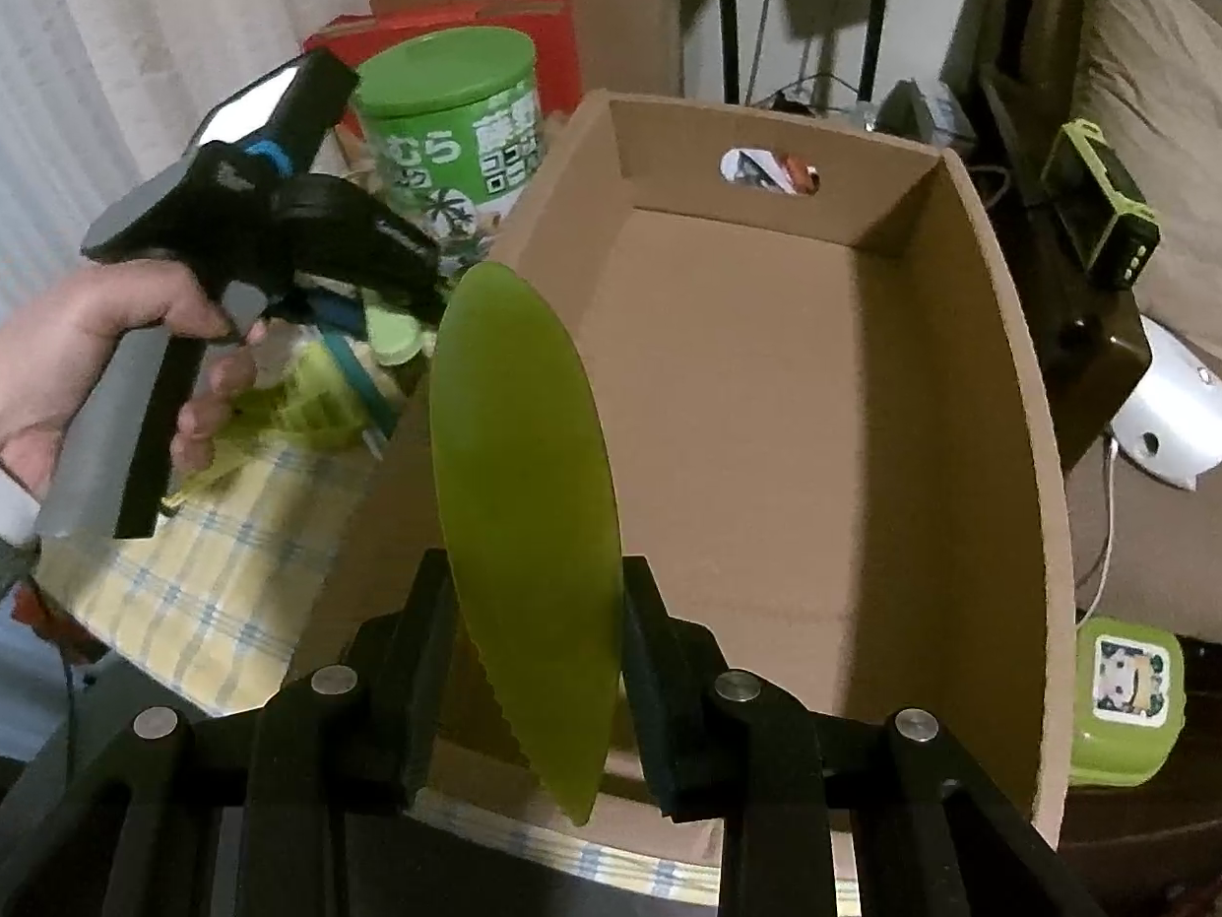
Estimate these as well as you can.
Input: In 'the translucent yellow-green blade is ___ the camera than the green-lidded canister', which phrase, farther from or closer to, would make the sentence wrong? Format: JSON
Output: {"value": "farther from"}
Input: With equal real widths, which would appear wider in the image: the translucent yellow-green blade or the green-lidded canister? Format: JSON
Output: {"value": "the translucent yellow-green blade"}
Input: After a quarter turn clockwise of the image, which of the translucent yellow-green blade or the green-lidded canister lies closer to the left edge? Format: JSON
Output: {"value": "the translucent yellow-green blade"}
